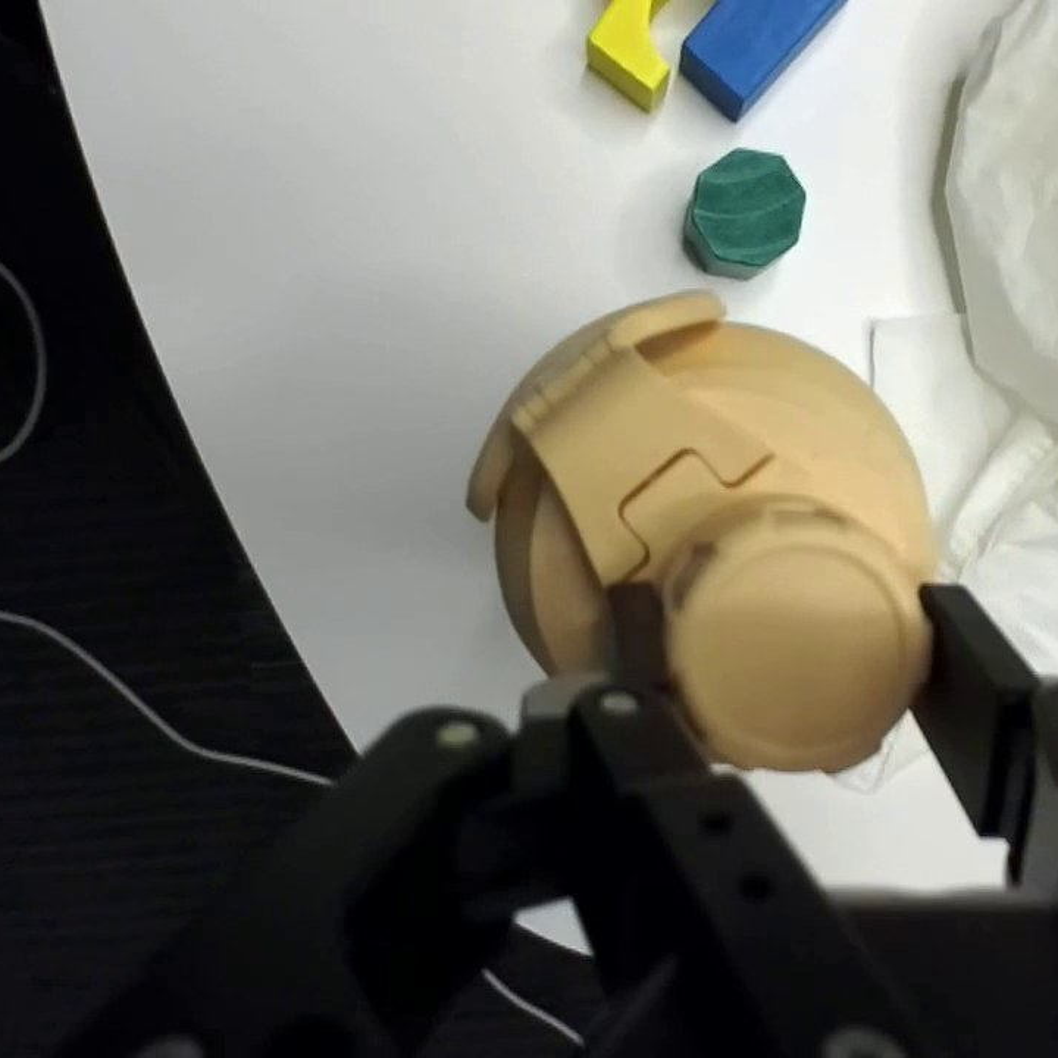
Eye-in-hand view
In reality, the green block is 0.040 metres wide.
